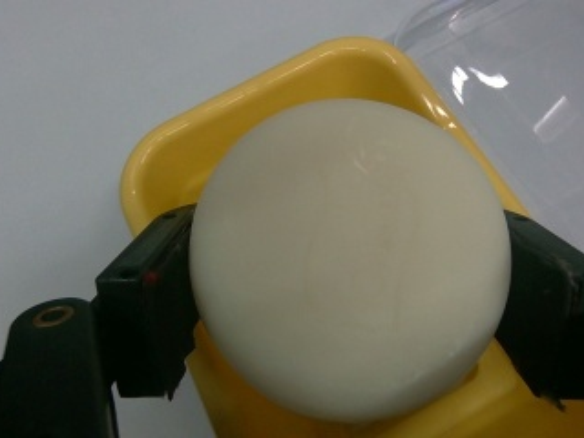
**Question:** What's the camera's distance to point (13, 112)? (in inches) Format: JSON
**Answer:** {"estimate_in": 6.6}

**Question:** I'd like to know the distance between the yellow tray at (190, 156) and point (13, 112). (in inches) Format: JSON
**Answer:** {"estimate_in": 4.1}

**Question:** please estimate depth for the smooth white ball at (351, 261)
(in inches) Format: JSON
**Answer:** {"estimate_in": 2.7}

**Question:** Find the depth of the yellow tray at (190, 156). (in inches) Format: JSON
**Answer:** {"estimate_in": 4.6}

